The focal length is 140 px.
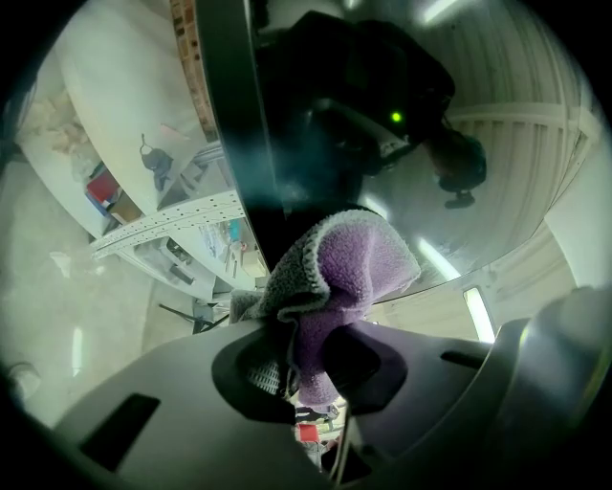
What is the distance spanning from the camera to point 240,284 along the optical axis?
1.049 meters

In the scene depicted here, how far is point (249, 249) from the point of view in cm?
115.2

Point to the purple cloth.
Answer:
[359, 263]
